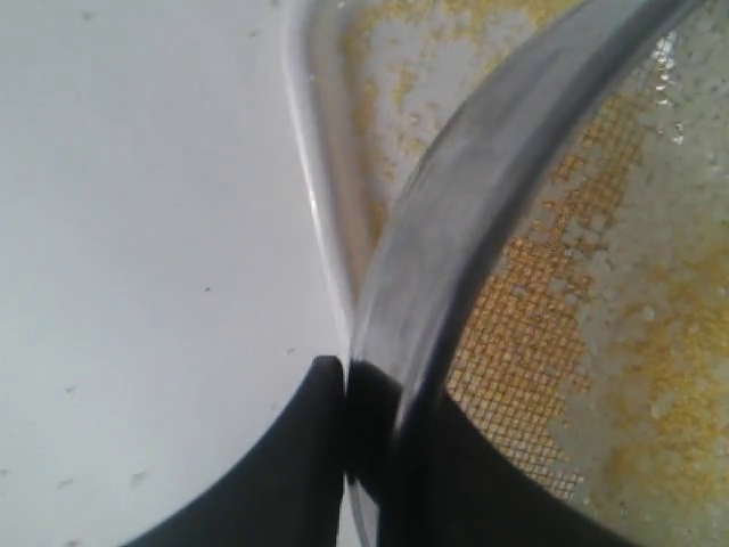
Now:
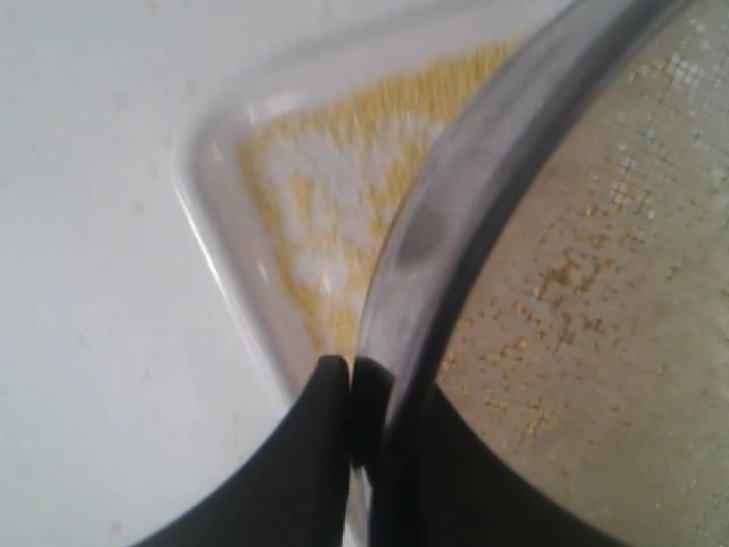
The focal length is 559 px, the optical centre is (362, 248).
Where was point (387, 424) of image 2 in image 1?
on the gripper
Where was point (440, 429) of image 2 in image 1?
on the gripper
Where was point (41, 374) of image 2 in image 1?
[112, 272]
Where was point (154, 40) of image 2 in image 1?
out of view
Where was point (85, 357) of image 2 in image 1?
[163, 260]
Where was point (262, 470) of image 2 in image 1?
on the gripper
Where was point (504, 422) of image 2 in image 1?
[660, 330]
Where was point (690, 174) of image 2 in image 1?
out of view
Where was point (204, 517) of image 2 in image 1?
on the gripper
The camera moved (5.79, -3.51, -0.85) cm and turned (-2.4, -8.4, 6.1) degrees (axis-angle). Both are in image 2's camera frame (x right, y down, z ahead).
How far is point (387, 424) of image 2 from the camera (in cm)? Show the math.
In image 1: it moves with the camera, so can't triangulate
Depth ~ 9.1 cm
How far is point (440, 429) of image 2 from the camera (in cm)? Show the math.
In image 1: it moves with the camera, so can't triangulate
Depth ~ 8.6 cm
